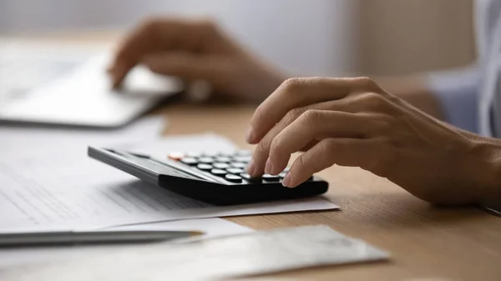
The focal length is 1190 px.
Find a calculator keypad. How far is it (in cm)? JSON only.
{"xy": [225, 165], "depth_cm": 79.5}
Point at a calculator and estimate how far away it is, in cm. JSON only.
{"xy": [208, 175], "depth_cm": 77.0}
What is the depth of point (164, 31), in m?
1.123
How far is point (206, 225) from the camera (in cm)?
71.5
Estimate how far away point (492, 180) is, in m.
0.761
